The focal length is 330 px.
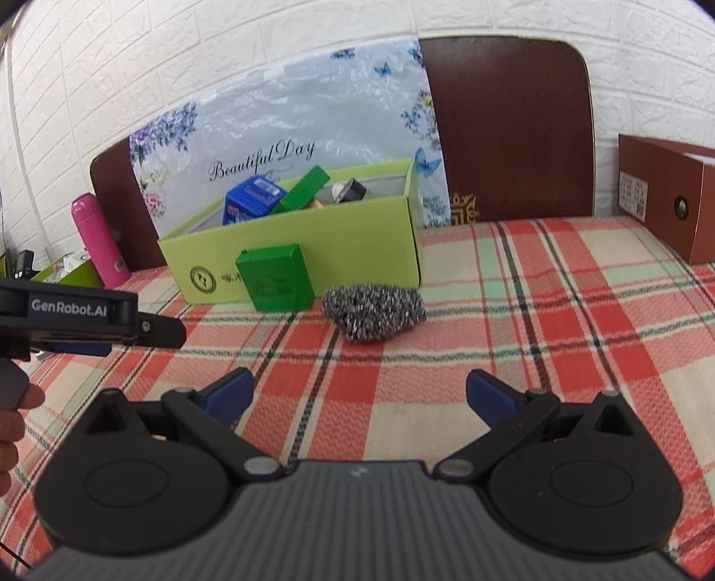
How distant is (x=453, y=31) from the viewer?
30.6 cm

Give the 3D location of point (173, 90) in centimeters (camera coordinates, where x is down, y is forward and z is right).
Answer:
(-32.0, 39.6, -29.5)

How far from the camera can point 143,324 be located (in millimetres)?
142

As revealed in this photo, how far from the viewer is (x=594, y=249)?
0.284 m

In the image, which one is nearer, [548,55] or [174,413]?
[174,413]

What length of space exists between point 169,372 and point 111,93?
53.9cm

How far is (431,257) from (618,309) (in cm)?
19.8

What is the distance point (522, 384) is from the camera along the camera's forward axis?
188mm

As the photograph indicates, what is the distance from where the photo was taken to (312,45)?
1.131 ft

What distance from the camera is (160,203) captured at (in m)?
0.476

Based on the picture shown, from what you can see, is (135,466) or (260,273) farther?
(260,273)

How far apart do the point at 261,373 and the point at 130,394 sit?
0.144m

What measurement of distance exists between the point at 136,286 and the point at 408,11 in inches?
23.00

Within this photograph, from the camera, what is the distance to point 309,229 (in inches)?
11.06

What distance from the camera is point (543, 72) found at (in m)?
0.292

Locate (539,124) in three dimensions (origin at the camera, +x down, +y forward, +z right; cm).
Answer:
(-20.5, 32.7, 22.2)

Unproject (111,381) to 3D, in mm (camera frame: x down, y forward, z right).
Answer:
(95, 268, -259)

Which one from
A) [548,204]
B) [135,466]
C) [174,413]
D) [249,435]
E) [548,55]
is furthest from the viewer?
[548,204]

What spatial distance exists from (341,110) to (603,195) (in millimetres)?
374

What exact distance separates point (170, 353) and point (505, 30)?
1.771ft

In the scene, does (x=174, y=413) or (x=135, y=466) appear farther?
(x=174, y=413)

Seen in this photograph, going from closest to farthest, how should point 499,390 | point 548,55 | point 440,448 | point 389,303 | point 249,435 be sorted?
point 499,390, point 440,448, point 249,435, point 389,303, point 548,55

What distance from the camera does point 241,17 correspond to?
1.070 feet
